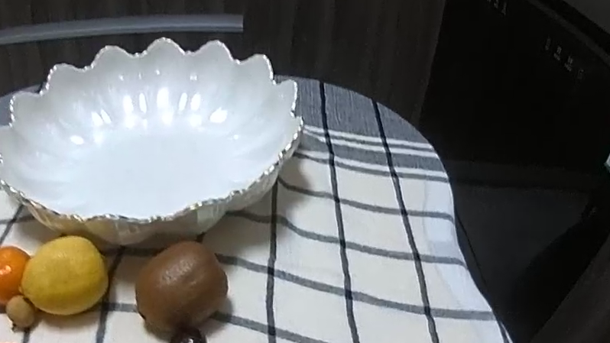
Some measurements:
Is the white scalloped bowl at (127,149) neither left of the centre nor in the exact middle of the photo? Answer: No
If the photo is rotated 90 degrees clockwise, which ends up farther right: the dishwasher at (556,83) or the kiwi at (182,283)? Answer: The dishwasher
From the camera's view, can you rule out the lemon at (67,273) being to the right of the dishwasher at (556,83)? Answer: Yes
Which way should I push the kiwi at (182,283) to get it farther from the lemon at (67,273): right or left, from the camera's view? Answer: Right
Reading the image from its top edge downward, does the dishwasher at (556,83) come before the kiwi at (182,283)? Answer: Yes
